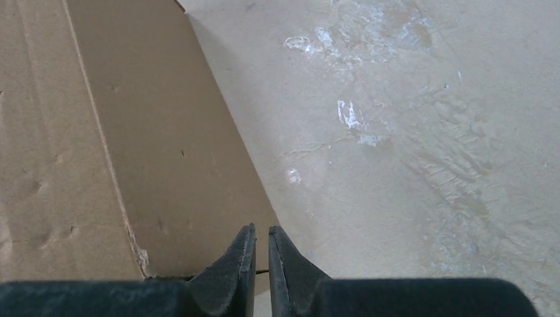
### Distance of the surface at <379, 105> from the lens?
28.7 cm

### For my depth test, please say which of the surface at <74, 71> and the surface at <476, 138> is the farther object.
the surface at <476, 138>

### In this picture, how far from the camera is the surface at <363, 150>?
28.2 cm

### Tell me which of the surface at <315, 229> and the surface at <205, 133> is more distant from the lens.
the surface at <315, 229>

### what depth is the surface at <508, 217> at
24.6 cm

